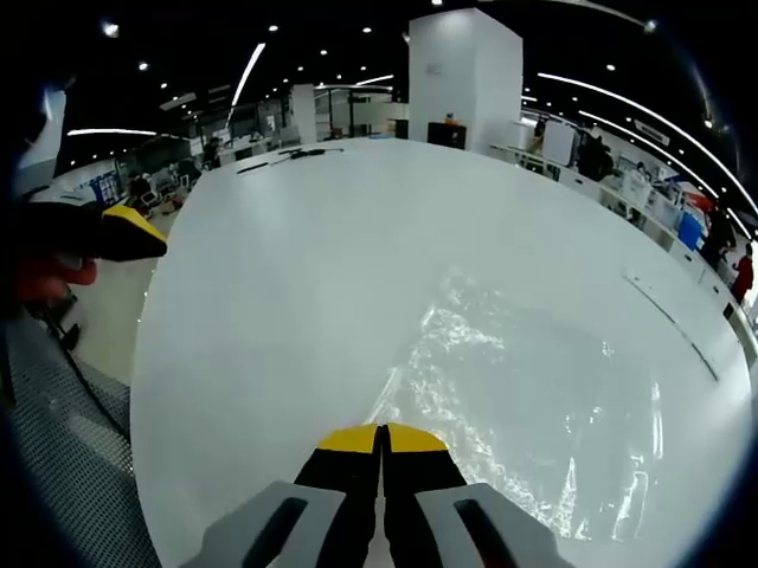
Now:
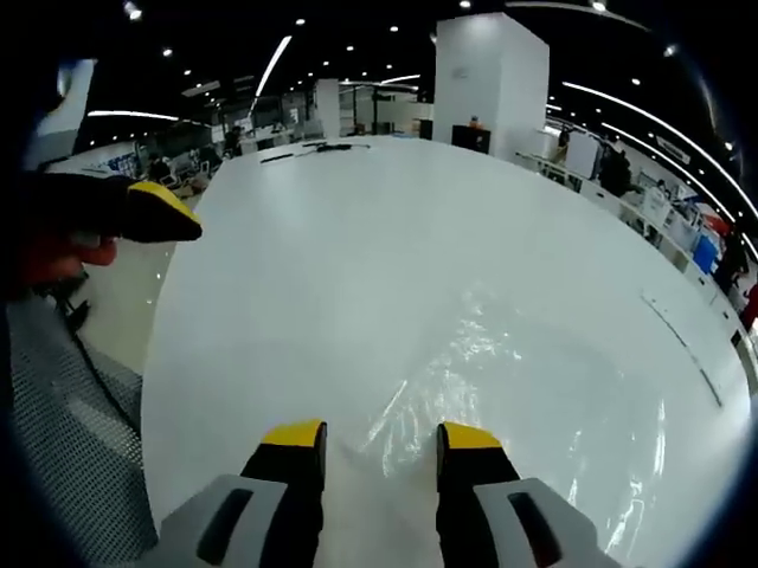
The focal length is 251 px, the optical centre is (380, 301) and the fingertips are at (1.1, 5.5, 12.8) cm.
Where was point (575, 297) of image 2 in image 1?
[557, 282]
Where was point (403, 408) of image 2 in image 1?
[387, 404]
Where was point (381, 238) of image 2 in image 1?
[356, 239]
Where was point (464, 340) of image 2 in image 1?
[443, 330]
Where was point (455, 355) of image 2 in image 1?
[435, 347]
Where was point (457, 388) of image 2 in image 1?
[439, 380]
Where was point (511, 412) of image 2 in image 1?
[496, 400]
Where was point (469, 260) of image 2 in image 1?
[445, 253]
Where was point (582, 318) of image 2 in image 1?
[567, 302]
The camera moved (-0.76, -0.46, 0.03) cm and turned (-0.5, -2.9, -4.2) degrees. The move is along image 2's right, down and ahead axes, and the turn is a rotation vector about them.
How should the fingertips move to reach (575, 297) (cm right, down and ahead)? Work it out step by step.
Match in image 1: (557, 282)
Lens distortion: too large to triangulate
Depth by eye ≈ 22.0 cm
Right of the camera ≈ 21.9 cm
Down from the camera ≈ -0.5 cm
From the fingertips = (right, down, depth) − fingertips = (21.9, -0.5, 22.0) − (1.1, 5.5, 12.8) = (20.8, -6.0, 9.2) cm
Would the fingertips close on that exact spot? no
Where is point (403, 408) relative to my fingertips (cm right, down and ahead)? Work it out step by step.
Match in image 1: (387, 404)
Lens distortion: too large to triangulate
Depth by eye ≈ 13.8 cm
Right of the camera ≈ 1.4 cm
Down from the camera ≈ 6.3 cm
From the fingertips = (right, down, depth) − fingertips = (1.4, 6.3, 13.8) − (1.1, 5.5, 12.8) = (0.3, 0.8, 1.0) cm
Would the fingertips close on that exact spot? maybe
